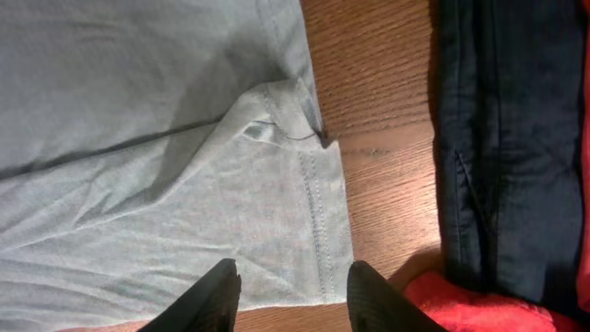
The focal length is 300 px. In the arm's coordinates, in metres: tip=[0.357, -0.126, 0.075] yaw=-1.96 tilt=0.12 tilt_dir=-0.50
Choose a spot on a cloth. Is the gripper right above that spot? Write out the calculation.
Cloth: at (511, 111)
Going straight down, the gripper lands at: (291, 181)
Error right in the picture ~ 0.104 m
Error up in the picture ~ 0.044 m
Picture right, in the arm's axes = (cos(yaw), sin(yaw)) = (cos(-1.96), sin(-1.96)) = (-0.379, -0.925)
Picture up, in the arm's axes = (-sin(yaw), cos(yaw)) = (0.925, -0.379)
Move = error right * picture right + error up * picture up = 0.104 * (-0.379, -0.925) + 0.044 * (0.925, -0.379) = (0.001, -0.113) m
New position = tip + move = (0.357, -0.126) + (0.001, -0.113) = (0.358, -0.239) m
Length of the move = sqrt(0.001**2 + (-0.113)**2) = 0.113 m
Lined up (within 0.02 m)? 0.113 >= 0.02, so no
